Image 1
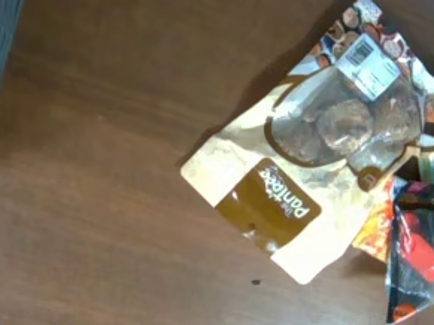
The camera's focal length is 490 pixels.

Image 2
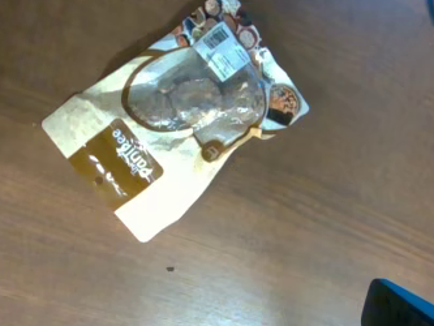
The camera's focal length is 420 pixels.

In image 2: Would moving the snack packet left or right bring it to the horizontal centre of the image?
right
